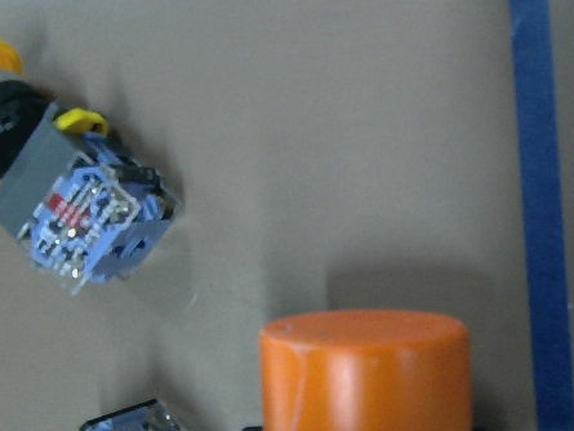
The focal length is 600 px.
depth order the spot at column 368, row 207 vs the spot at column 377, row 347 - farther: spot at column 368, row 207
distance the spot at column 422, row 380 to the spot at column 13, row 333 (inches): 6
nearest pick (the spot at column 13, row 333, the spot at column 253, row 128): spot at column 253, row 128
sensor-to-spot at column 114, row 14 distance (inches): 8
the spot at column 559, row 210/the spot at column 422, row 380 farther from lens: spot at column 559, row 210
